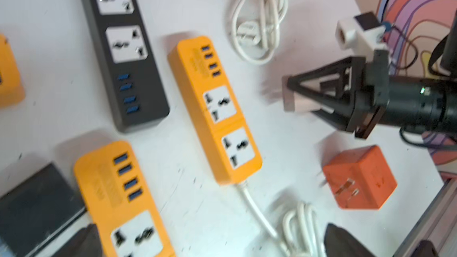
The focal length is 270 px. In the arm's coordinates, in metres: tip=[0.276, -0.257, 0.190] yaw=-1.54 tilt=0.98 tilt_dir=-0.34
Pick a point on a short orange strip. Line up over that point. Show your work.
Short orange strip: pixel (133, 230)
Where the gripper would land: (121, 230)
Error right in the picture: about 0.010 m
Error up in the picture: about 0.000 m
Picture right, in the arm's axes = (cos(yaw), sin(yaw)) = (cos(-1.54), sin(-1.54)) = (0.031, -1.000)
Picture up, in the arm's axes = (-sin(yaw), cos(yaw)) = (1.000, 0.031)
Move = error right * picture right + error up * picture up = 0.010 * (0.031, -1.000) + 0.000 * (1.000, 0.031) = (0.000, -0.010) m
New position = tip + move = (0.276, -0.257) + (0.000, -0.010) = (0.276, -0.267) m
Distance to move = sqrt(0.000^2 + (-0.010)^2) = 0.010 m
Already lined up (within 0.02 m)? 0.010 < 0.02, so yes
